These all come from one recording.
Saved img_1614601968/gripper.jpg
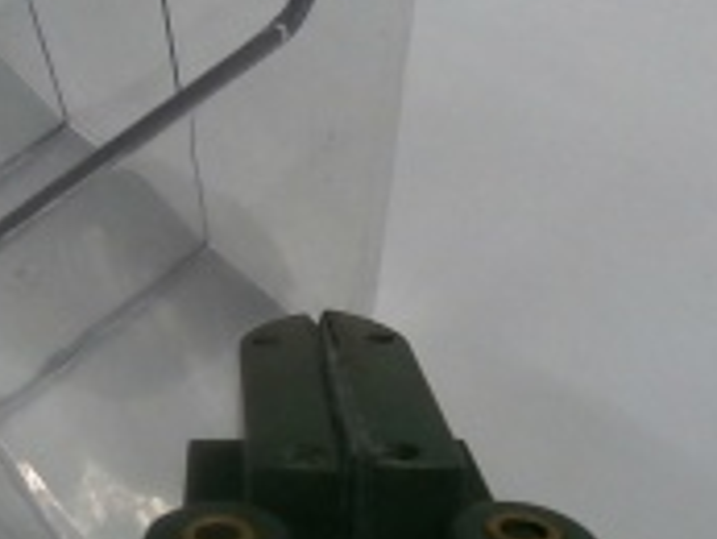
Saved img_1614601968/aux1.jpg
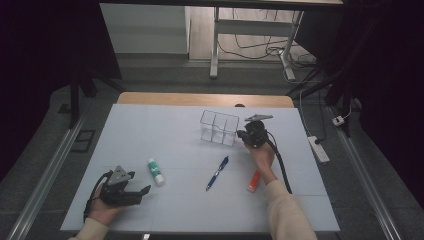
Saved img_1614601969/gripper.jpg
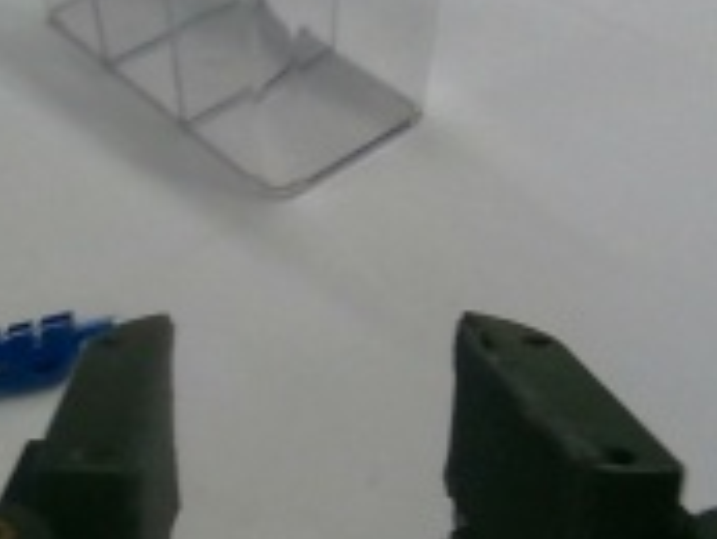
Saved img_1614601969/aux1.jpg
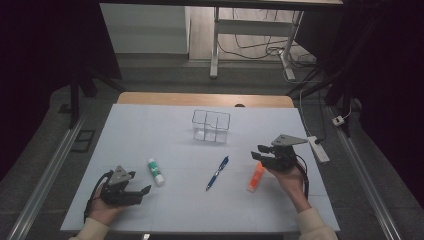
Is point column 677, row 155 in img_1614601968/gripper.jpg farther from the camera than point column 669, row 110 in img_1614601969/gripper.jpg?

Nope

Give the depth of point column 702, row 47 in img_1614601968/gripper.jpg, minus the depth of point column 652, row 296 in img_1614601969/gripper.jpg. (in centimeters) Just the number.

-3.1

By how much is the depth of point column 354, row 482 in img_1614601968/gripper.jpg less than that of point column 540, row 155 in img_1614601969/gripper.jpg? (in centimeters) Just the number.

18.4

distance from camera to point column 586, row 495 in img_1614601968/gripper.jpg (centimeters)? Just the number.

14.0

